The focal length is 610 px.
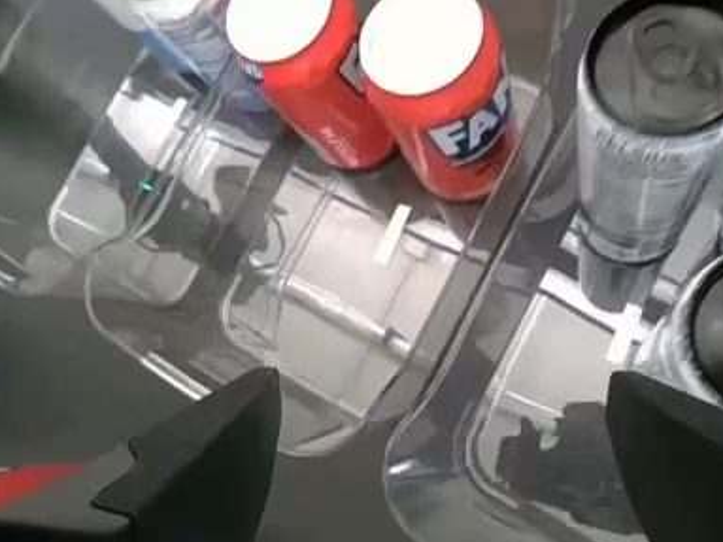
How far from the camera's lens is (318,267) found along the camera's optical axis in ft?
1.30

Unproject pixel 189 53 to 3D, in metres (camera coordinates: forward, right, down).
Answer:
(0.355, -0.098, -0.124)

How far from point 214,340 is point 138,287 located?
0.248 feet

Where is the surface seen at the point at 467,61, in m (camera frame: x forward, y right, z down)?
(0.257, 0.045, -0.088)

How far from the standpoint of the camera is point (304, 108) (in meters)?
0.32

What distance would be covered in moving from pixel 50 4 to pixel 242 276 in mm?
330

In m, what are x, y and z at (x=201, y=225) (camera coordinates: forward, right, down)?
(0.436, -0.112, -0.032)

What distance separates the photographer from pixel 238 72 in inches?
14.93

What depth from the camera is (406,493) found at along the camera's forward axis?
34.7 cm

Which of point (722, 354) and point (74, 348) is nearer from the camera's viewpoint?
point (722, 354)

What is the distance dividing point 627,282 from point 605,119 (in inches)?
6.24

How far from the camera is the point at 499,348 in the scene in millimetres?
348

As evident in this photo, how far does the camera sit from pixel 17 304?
0.48 metres

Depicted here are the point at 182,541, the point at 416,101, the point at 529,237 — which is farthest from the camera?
the point at 529,237

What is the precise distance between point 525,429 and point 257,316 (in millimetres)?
183

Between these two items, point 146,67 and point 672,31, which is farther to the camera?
point 146,67

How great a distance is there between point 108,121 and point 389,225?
0.26m

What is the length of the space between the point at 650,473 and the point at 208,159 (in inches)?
15.95

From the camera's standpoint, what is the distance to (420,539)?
339mm

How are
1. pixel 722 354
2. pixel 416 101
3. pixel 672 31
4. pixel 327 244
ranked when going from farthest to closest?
pixel 327 244 > pixel 416 101 > pixel 672 31 > pixel 722 354

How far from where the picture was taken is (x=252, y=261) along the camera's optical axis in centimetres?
41.5

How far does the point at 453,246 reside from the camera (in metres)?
0.37

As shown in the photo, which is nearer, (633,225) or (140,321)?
(633,225)
